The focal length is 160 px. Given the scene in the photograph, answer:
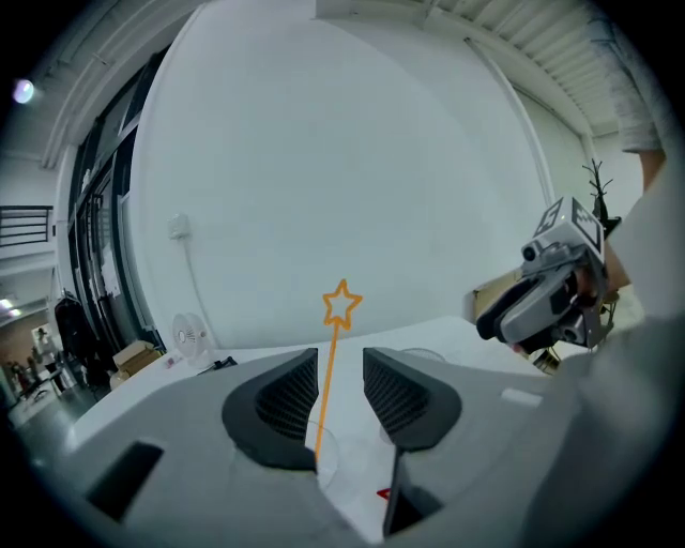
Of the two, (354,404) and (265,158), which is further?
(265,158)

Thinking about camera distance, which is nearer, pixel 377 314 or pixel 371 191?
pixel 371 191

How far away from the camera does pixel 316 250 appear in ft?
1.711

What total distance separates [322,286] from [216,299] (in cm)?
42.2

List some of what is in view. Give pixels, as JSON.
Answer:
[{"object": "orange star stick", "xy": [332, 360]}]

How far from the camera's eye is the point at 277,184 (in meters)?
0.481

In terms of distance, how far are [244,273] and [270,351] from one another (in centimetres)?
28.0

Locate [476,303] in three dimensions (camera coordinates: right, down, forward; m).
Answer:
(0.575, 0.143, 0.576)

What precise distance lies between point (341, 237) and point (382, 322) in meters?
0.342

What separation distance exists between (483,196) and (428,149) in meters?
0.313

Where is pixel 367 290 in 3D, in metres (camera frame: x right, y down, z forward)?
(0.083, 0.070, 0.551)

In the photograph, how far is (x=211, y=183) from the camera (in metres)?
0.459

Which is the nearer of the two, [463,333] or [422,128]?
[463,333]

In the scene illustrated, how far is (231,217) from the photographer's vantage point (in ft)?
1.596

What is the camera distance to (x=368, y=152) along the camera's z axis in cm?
48.2

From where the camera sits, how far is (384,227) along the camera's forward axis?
524 mm

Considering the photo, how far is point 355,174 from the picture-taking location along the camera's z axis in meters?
0.492

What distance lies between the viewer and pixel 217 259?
0.504m
